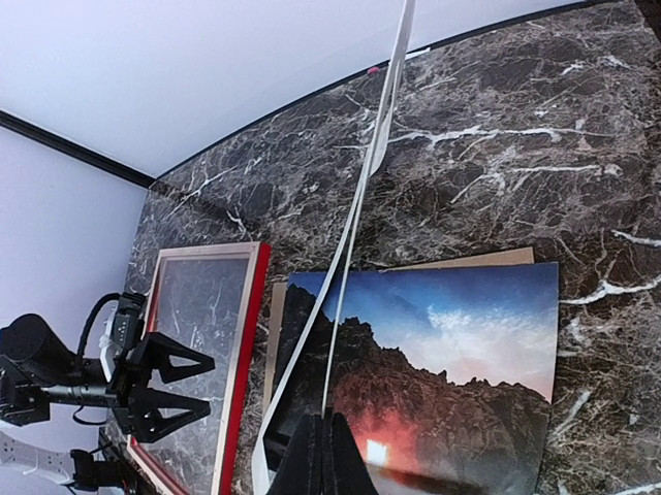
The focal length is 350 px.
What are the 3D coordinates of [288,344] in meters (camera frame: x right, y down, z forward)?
(-0.037, 0.112, 0.399)

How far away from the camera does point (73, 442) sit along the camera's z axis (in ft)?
2.256

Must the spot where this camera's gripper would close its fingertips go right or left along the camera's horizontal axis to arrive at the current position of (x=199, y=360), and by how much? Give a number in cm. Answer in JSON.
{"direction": "left", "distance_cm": 13.8}

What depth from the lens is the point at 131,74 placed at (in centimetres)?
53.0

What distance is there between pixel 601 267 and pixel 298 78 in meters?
0.493

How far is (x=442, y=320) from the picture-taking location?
0.960ft

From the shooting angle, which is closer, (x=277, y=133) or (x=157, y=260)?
(x=277, y=133)

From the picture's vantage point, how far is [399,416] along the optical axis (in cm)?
28.9

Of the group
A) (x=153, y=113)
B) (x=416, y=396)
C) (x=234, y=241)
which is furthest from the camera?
(x=153, y=113)

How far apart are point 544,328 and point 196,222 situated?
0.595m

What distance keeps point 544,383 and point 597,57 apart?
12.57 inches

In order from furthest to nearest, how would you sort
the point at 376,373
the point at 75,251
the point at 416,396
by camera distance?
the point at 75,251 > the point at 376,373 > the point at 416,396

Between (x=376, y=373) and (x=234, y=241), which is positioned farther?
(x=234, y=241)

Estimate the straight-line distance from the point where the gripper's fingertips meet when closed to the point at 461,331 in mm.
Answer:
220

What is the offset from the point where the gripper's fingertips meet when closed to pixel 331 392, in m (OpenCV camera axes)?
(0.010, 0.096, 0.250)

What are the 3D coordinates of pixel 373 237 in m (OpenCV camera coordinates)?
(0.056, -0.011, 0.374)

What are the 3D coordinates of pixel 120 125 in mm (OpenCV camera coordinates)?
(-460, -282, 689)

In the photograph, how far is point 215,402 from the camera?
462mm

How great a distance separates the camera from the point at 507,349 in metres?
0.248

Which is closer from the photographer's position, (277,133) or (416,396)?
(416,396)

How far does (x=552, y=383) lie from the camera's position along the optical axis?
0.707ft

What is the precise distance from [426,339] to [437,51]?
1.143ft

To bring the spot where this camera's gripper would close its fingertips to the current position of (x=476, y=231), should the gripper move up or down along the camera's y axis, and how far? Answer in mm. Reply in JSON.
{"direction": "up", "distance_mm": 67}

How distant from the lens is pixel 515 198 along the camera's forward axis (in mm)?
282

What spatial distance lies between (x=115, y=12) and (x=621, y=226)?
67.1cm

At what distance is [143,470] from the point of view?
553mm

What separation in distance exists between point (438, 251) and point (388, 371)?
0.400 ft
